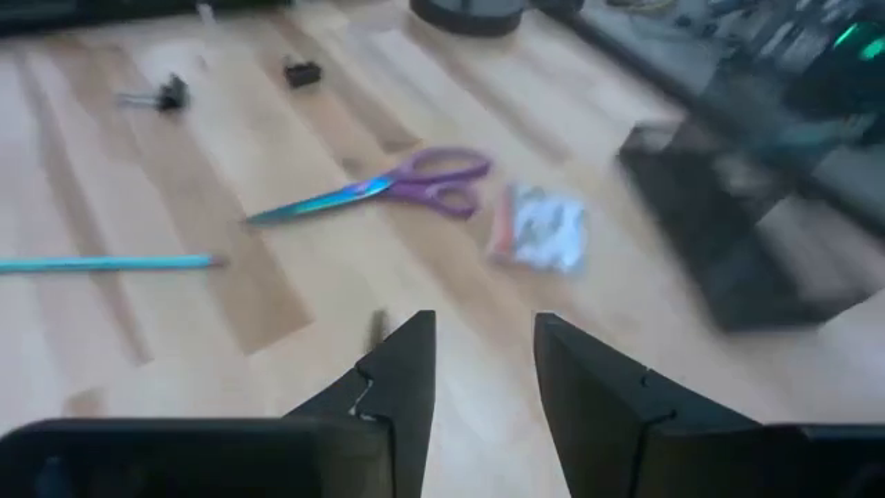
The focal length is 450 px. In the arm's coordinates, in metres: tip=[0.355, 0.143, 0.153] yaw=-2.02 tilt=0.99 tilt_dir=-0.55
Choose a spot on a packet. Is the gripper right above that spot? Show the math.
Packet: pixel (542, 227)
Going straight down, the gripper lands at: (415, 467)
Error right in the picture ≈ 0.097 m
Error up in the picture ≈ 0.182 m
Picture right, in the arm's axes = (cos(yaw), sin(yaw)) = (cos(-2.02), sin(-2.02)) = (-0.434, -0.901)
Picture up, in the arm's axes = (-sin(yaw), cos(yaw)) = (0.901, -0.434)
Move = error right × picture right + error up × picture up = 0.097 × (-0.434, -0.901) + 0.182 × (0.901, -0.434) = (0.122, -0.166) m
Goal = tip + move = (0.355, 0.143) + (0.122, -0.166) = (0.477, -0.023) m
Length of the move = √(0.122² + (-0.166)²) = 0.206 m
Lined up (within 0.02 m)? 0.206 ≥ 0.02, so no
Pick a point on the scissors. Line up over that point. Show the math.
Scissors: pixel (400, 187)
Going straight down, the gripper lands at: (415, 467)
Error right in the picture ≈ -0.021 m
Error up in the picture ≈ 0.211 m
Picture right, in the arm's axes = (cos(yaw), sin(yaw)) = (cos(-2.02), sin(-2.02)) = (-0.434, -0.901)
Picture up, in the arm's axes = (-sin(yaw), cos(yaw)) = (0.901, -0.434)
Move = error right × picture right + error up × picture up = -0.021 × (-0.434, -0.901) + 0.211 × (0.901, -0.434) = (0.199, -0.073) m
Goal = tip + move = (0.355, 0.143) + (0.199, -0.073) = (0.554, 0.070) m
Length of the move = √(0.199² + (-0.073)²) = 0.212 m
Lined up already (within 0.02 m)? 0.212 ≥ 0.02, so no
